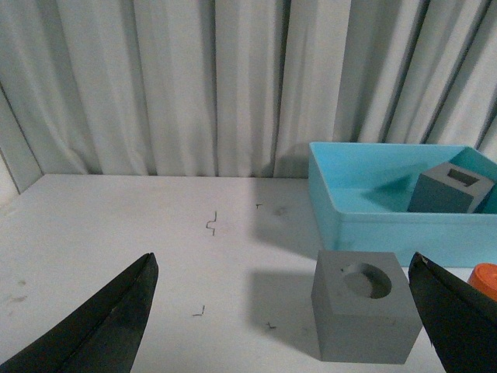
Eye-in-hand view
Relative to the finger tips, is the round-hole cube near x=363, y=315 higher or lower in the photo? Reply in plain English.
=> In the photo, the round-hole cube near x=363, y=315 appears lower than the finger tips.
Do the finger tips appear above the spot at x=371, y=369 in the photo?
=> Yes.
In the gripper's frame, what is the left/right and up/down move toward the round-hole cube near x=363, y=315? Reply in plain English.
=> To line the gripper up with the round-hole cube near x=363, y=315 in its own frame, it should move 100 mm to the right and 176 mm down.
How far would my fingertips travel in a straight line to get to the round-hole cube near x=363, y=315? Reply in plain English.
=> The separation between the fingertips and the round-hole cube near x=363, y=315 measures 232 mm.
